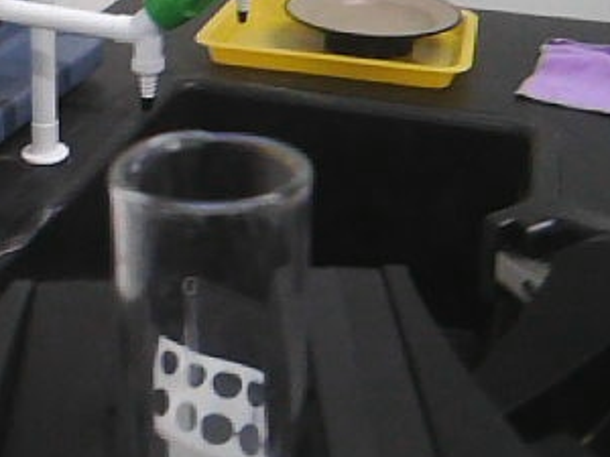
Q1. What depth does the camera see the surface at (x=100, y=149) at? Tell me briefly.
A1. 972 mm.

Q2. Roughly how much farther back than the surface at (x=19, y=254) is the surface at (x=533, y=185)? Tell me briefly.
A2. Estimated 173 mm.

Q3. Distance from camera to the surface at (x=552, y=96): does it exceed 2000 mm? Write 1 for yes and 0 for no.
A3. 0

